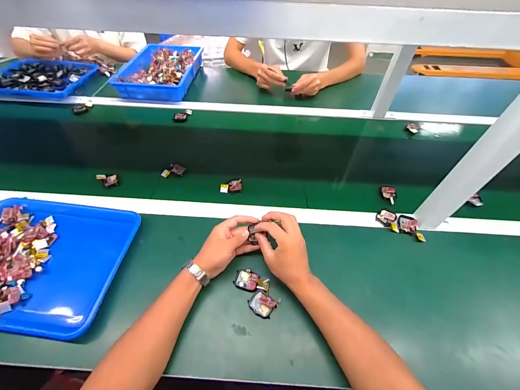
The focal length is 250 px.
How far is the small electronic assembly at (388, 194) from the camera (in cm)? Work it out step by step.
Edges: (390, 186), (390, 205)
Actual size ≈ 4.7 cm
Size in the image = 205 − 186 = 19 px
Depth = focal length × actual size / size in the image = 250 × 4.7 / 19 = 61.8 cm
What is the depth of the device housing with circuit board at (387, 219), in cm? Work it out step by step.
Edges: (379, 211), (393, 222)
Actual size ≈ 4.3 cm
Size in the image = √((393 − 379)² + (222 − 211)²) = 18 px
Depth = focal length × actual size / size in the image = 250 × 4.3 / 18 = 59.7 cm
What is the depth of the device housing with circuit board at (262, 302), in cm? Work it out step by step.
Edges: (251, 296), (272, 311)
Actual size ≈ 4.7 cm
Size in the image = √((272 − 251)² + (311 − 296)²) = 26 px
Depth = focal length × actual size / size in the image = 250 × 4.7 / 26 = 45.2 cm
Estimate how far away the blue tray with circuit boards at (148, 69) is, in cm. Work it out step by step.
Edges: (111, 76), (192, 81)
Actual size ≈ 30.5 cm
Size in the image = √((192 − 111)² + (81 − 76)²) = 81 px
Depth = focal length × actual size / size in the image = 250 × 30.5 / 81 = 94.1 cm
